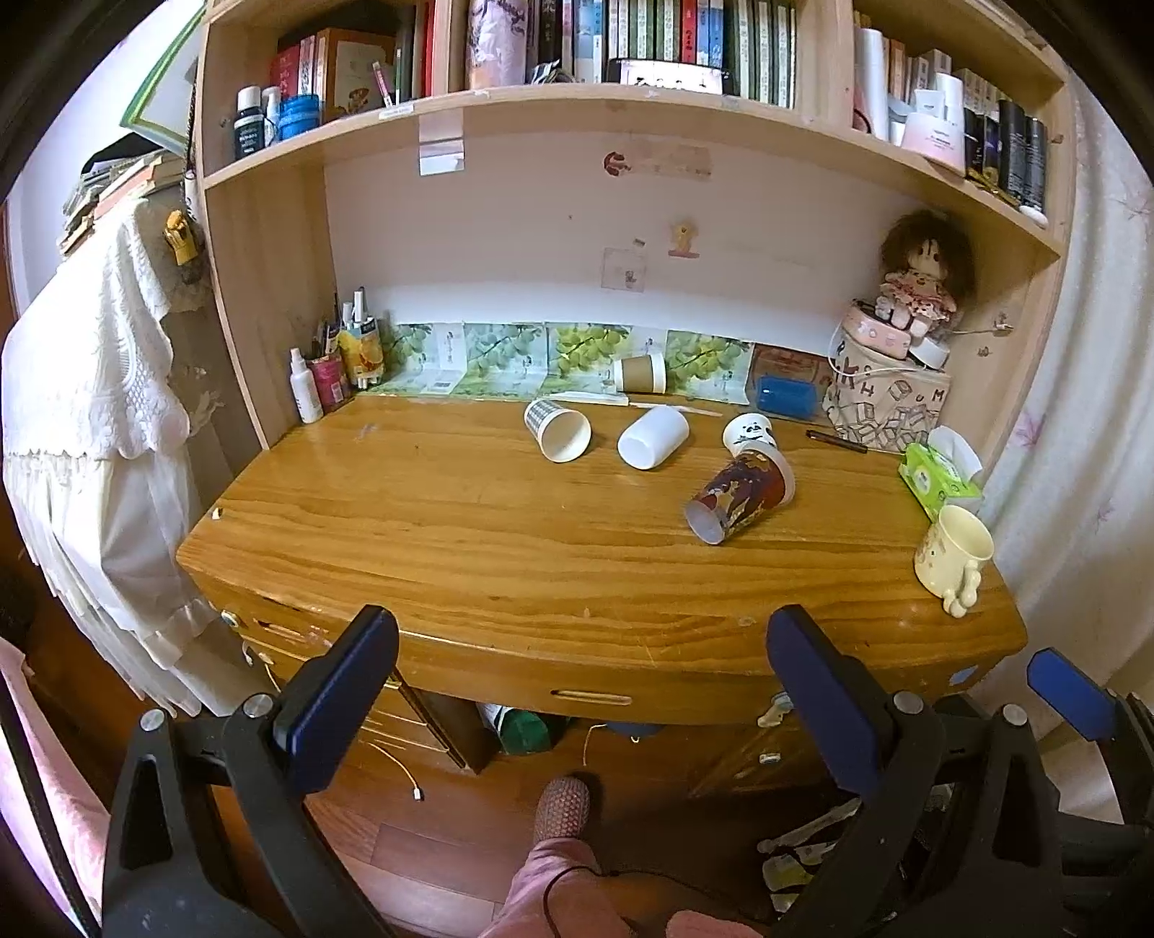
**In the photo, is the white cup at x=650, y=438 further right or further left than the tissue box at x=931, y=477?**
left

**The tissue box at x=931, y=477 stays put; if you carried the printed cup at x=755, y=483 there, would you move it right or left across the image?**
right

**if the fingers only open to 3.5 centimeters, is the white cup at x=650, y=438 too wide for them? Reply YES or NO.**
YES

